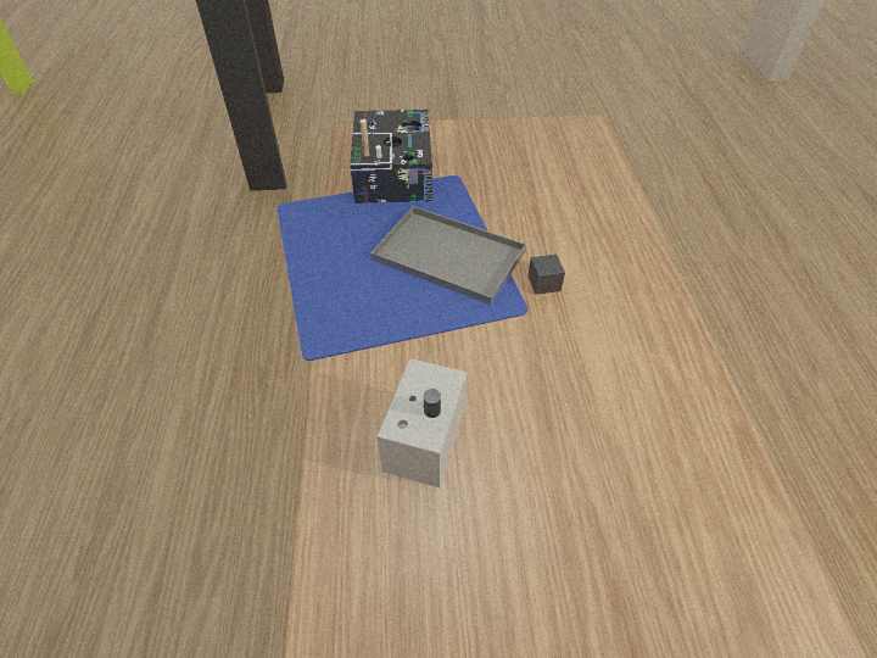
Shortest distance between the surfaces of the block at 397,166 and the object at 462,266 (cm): 2.9
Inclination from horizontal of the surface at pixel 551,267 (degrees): 2
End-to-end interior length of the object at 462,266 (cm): 18.3
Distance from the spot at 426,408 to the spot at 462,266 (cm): 30.6
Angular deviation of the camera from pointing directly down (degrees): 41
